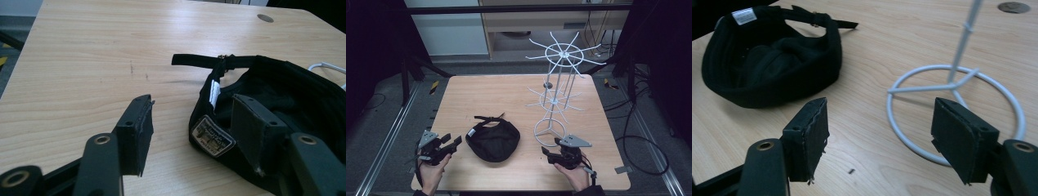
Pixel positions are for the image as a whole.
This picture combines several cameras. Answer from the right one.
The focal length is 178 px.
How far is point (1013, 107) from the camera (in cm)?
18.0
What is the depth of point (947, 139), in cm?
8.8
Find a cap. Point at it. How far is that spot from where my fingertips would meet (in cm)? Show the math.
Where the fingertips would meet: pixel (878, 111), depth ≈ 11.2 cm
Cap: pixel (769, 57), depth ≈ 24.3 cm
Forward = object depth - fingertip depth = 24.3 - 11.2 = 13.1 cm
Right of the fingertips ≈ -13.9 cm
Down from the fingertips ≈ -6.5 cm
Distance = √(forward² + right² + down²) = √(13.1² + (-13.9)² + (-6.5)²) = 20.2 cm
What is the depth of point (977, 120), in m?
0.075
